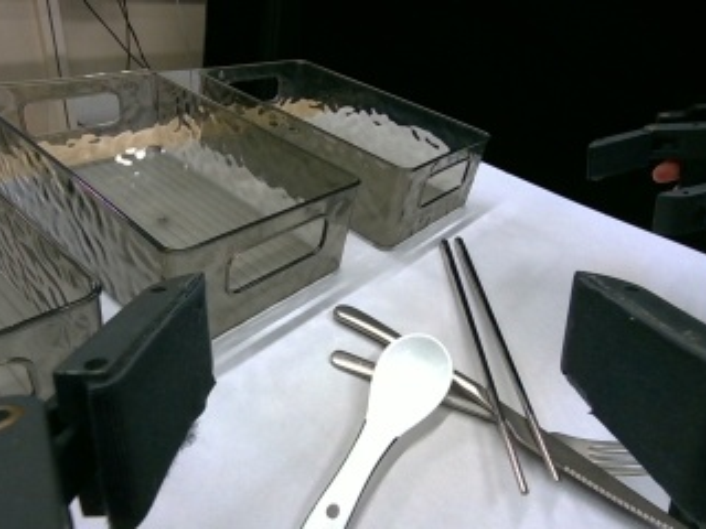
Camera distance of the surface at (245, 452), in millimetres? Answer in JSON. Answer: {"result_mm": 237}
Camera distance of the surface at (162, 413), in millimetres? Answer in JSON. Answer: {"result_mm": 73}
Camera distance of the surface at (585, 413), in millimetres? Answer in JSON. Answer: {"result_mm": 298}
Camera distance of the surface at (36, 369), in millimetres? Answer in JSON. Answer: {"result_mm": 192}
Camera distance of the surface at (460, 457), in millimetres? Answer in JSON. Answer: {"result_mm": 256}
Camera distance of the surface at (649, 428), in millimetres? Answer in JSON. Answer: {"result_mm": 77}
